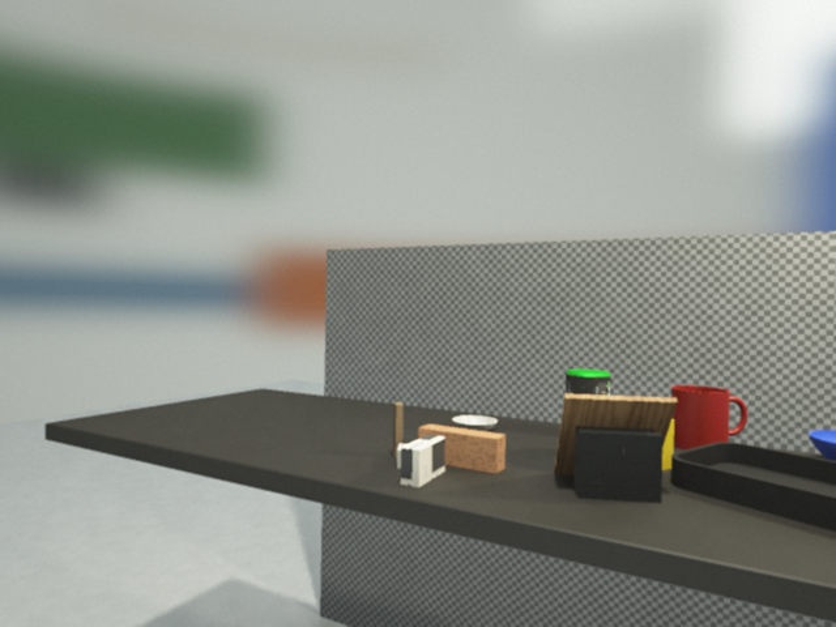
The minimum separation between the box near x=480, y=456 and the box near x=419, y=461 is 2.8 cm.
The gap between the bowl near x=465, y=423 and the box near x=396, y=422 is 17.2 cm.
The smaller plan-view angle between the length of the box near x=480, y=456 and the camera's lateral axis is 30°.
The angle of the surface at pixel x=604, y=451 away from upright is 0°.
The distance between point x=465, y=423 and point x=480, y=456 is 21.5 cm.
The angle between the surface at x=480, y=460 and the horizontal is 90°.
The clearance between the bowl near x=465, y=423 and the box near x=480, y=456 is 15.7 cm.
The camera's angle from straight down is 89°.
